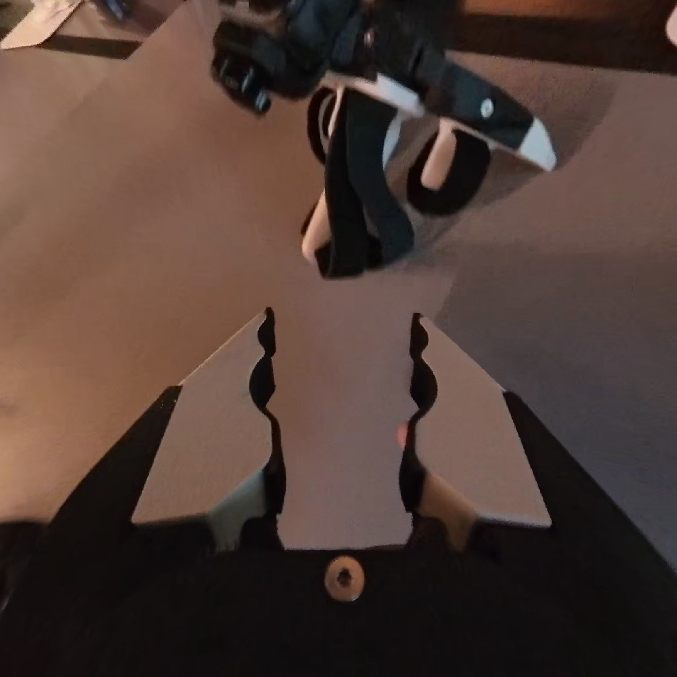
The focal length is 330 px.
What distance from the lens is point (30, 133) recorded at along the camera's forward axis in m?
0.559

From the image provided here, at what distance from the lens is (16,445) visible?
0.760 ft

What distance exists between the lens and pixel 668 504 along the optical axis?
13.0cm

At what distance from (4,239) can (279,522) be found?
385 mm

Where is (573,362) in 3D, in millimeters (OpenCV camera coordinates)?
(115, 12, 160)

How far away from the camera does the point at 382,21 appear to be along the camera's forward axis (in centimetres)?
12.1

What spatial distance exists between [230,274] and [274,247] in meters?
0.037

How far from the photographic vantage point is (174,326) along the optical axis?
235mm

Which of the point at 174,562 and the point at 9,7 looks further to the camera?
the point at 9,7

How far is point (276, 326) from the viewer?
21.3cm

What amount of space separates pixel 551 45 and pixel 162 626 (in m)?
0.370

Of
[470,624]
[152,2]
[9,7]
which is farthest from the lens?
[9,7]

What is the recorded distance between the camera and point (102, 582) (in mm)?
53

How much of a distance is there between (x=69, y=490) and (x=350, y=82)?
26.8 centimetres

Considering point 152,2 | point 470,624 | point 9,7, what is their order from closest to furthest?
point 470,624 → point 152,2 → point 9,7

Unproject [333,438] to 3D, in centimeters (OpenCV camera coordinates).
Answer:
(-0.2, 5.3, 17.7)

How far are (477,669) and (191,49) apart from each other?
1.750 ft

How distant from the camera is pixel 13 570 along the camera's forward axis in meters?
0.176

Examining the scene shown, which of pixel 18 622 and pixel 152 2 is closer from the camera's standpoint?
pixel 18 622

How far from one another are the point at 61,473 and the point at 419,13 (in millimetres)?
458

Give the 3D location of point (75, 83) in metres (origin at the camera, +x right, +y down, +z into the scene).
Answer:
(-0.444, -0.432, 0.587)

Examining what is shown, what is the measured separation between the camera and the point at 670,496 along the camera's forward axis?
131 millimetres
